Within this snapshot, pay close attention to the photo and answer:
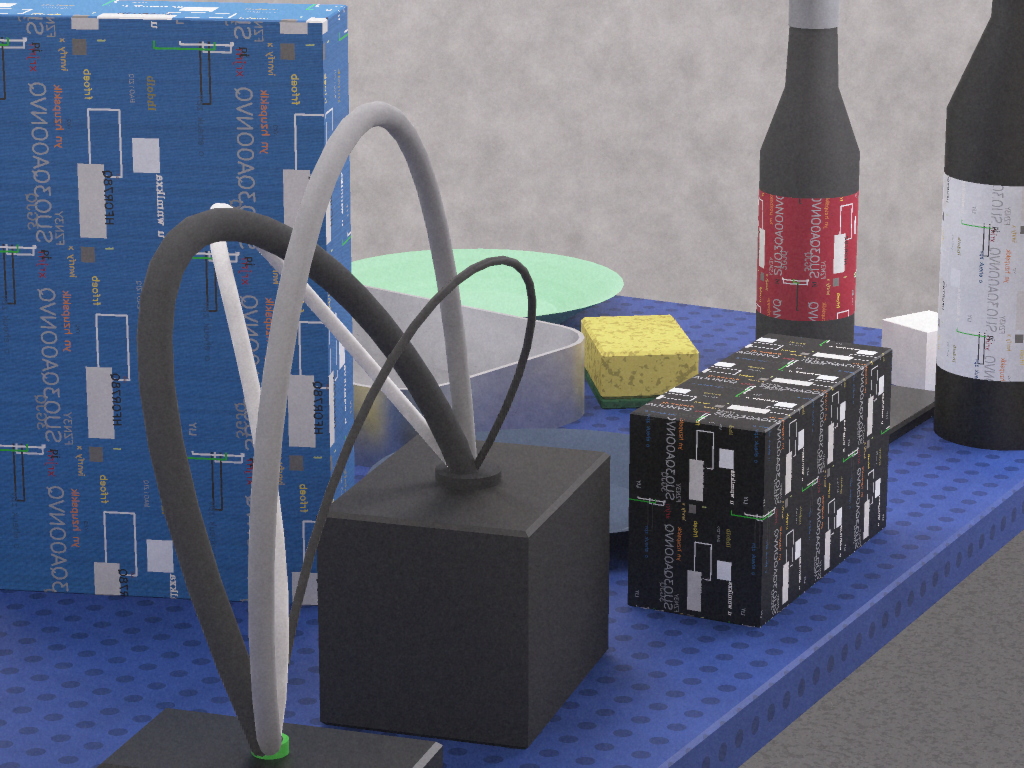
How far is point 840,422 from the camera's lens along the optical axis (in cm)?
136.0

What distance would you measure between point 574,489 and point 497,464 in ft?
0.120

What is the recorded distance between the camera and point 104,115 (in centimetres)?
127.9

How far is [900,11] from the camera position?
4553 millimetres

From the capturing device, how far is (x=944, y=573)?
142.0cm

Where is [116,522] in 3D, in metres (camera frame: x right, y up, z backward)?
(-0.187, -0.065, -1.331)

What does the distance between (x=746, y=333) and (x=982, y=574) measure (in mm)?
1941

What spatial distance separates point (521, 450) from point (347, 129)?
0.304m

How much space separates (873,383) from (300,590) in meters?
0.480

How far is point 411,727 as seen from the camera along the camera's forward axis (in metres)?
1.172

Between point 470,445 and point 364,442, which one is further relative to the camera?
point 364,442

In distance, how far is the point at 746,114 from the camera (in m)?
4.593

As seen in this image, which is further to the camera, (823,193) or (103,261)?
(823,193)

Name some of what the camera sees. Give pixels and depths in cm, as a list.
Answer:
- box (757, 477): 128.0 cm

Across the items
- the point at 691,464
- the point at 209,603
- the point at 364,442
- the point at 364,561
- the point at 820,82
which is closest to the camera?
the point at 209,603

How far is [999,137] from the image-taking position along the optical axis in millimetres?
1529

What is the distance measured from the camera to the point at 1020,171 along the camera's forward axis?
153.1 centimetres

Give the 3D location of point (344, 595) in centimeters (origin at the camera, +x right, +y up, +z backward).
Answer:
(-6.9, -8.8, -116.6)
